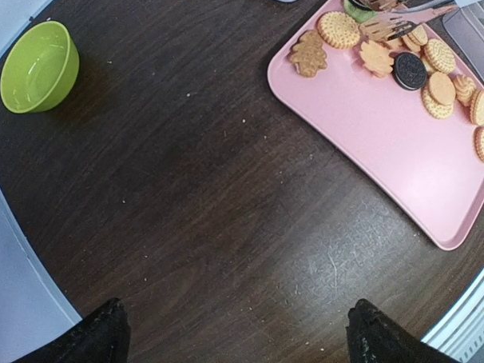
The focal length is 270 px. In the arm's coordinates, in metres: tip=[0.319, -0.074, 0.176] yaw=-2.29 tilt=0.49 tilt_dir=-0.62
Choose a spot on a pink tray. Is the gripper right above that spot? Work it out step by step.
Pink tray: at (421, 158)
Going straight down, the gripper lands at: (247, 243)
Error right in the picture ≈ 0.197 m
Error up in the picture ≈ 0.086 m
Picture right, in the arm's axes = (cos(yaw), sin(yaw)) = (cos(-2.29), sin(-2.29)) = (-0.659, -0.752)
Picture up, in the arm's axes = (-sin(yaw), cos(yaw)) = (0.752, -0.659)
Move = error right · picture right + error up · picture up = 0.197 · (-0.659, -0.752) + 0.086 · (0.752, -0.659) = (-0.065, -0.205) m
Target = tip + move = (0.319, -0.074) + (-0.065, -0.205) = (0.254, -0.279) m
Length of the move = √((-0.065)² + (-0.205)²) = 0.215 m
Lined up (within 0.02 m)? 0.215 ≥ 0.02, so no
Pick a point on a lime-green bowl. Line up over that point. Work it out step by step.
Lime-green bowl: at (39, 74)
Going straight down, the gripper lands at: (247, 243)
Error right in the picture ≈ -0.261 m
Error up in the picture ≈ 0.194 m
Picture right, in the arm's axes = (cos(yaw), sin(yaw)) = (cos(-2.29), sin(-2.29)) = (-0.659, -0.752)
Picture up, in the arm's axes = (-sin(yaw), cos(yaw)) = (0.752, -0.659)
Move = error right · picture right + error up · picture up = -0.261 · (-0.659, -0.752) + 0.194 · (0.752, -0.659) = (0.318, 0.068) m
Target = tip + move = (0.319, -0.074) + (0.318, 0.068) = (0.637, -0.006) m
Length of the move = √(0.318² + 0.068²) = 0.325 m
Lined up before the move (within 0.02 m)? 0.325 ≥ 0.02, so no
